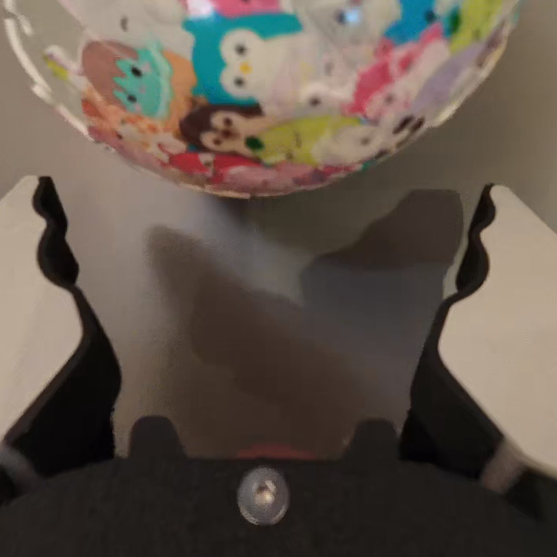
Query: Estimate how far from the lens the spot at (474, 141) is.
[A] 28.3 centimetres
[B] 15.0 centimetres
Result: B
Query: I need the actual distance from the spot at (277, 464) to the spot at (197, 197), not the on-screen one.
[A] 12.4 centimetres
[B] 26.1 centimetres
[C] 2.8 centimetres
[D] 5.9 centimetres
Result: A
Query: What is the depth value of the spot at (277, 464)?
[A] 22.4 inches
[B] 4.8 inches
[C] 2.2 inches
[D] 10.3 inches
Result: C
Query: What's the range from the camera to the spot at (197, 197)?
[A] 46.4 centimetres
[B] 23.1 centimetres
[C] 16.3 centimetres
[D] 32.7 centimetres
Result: C
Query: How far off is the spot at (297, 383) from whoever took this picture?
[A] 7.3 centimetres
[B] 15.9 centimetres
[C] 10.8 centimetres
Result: B
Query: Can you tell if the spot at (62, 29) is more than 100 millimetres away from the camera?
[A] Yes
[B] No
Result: B
